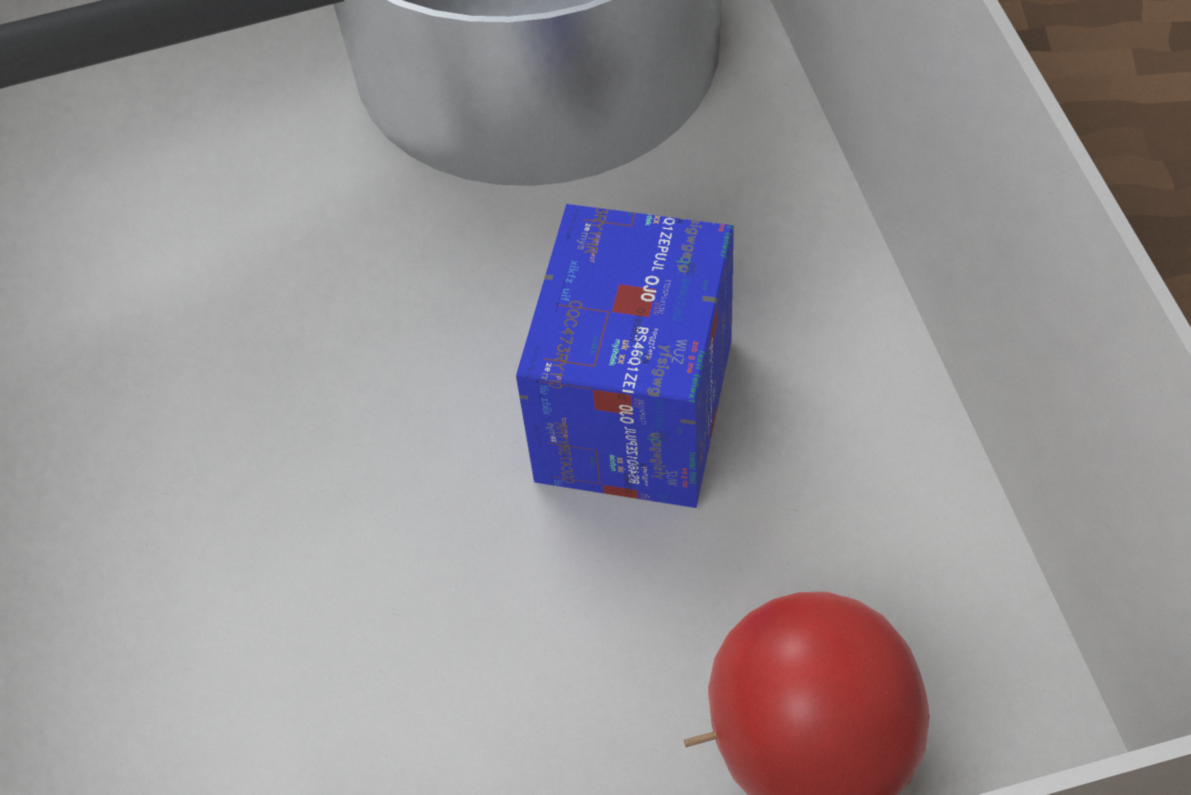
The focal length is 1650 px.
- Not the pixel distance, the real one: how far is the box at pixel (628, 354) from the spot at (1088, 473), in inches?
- 6.1 in or so.
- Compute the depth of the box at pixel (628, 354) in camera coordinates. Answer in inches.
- I'd say 21.9 in.
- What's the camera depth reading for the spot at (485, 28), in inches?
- It's about 24.4 in away.
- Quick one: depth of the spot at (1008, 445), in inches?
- It's roughly 23.0 in from the lens.
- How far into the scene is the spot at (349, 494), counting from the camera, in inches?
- Maybe 24.3 in.
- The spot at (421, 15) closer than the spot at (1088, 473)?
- Nope
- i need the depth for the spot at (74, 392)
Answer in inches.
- I'd say 25.6 in.
